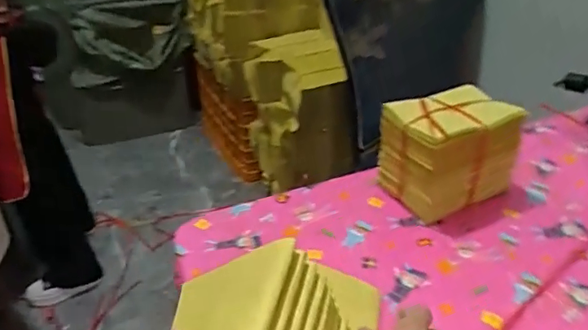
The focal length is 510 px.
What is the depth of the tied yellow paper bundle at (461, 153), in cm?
74.3
